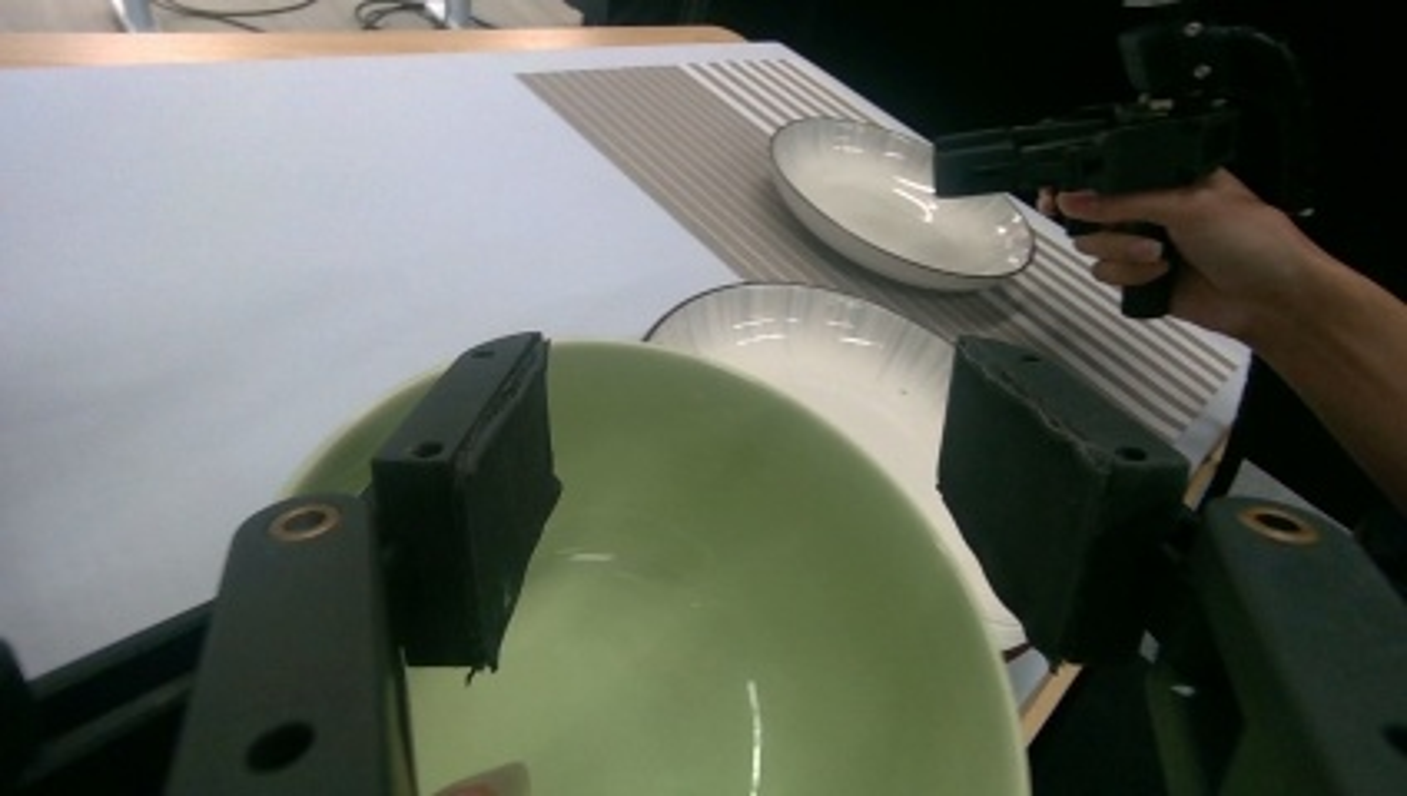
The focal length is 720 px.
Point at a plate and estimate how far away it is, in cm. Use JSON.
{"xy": [851, 170], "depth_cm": 51.5}
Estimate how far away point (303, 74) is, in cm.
42.2
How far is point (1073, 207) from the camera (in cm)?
36.5
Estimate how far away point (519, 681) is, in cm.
17.6
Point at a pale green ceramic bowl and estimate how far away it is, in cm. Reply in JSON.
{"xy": [748, 655], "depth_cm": 17.8}
